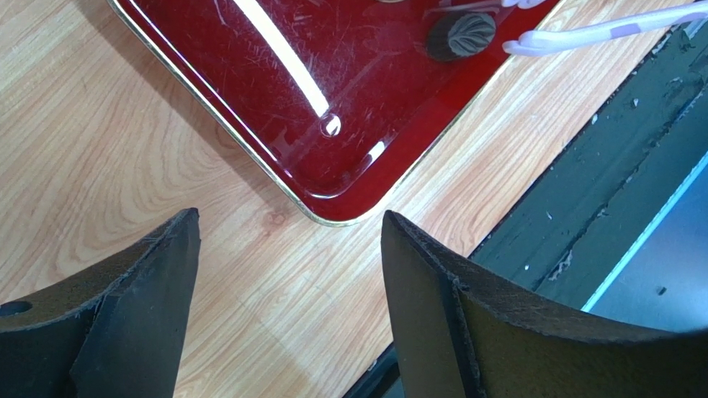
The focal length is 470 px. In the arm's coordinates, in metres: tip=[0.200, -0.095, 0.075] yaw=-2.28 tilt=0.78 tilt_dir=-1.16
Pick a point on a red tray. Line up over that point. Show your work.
Red tray: pixel (182, 42)
Going straight down, the gripper lands at: (229, 178)
Error right in the picture ≈ -0.020 m
Error up in the picture ≈ 0.060 m
Picture right, in the arm's axes = (cos(yaw), sin(yaw)) = (cos(-2.28), sin(-2.28)) = (-0.651, -0.759)
Picture up, in the arm's axes = (-sin(yaw), cos(yaw)) = (0.759, -0.651)
Move = error right · picture right + error up · picture up = -0.020 · (-0.651, -0.759) + 0.060 · (0.759, -0.651) = (0.059, -0.024) m
New position = tip + move = (0.200, -0.095) + (0.059, -0.024) = (0.259, -0.119) m
Length of the move = √(0.059² + (-0.024)²) = 0.064 m
Lined up before moving (within 0.02 m)? 0.064 ≥ 0.02, so no
